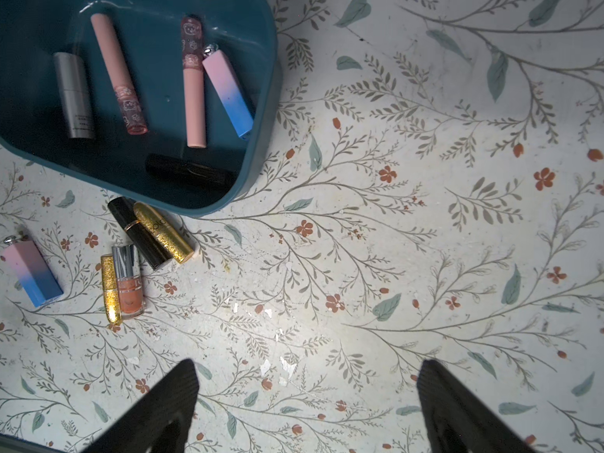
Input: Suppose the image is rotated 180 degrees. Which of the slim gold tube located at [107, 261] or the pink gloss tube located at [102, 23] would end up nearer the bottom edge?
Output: the pink gloss tube
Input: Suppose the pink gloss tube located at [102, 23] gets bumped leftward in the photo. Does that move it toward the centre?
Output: no
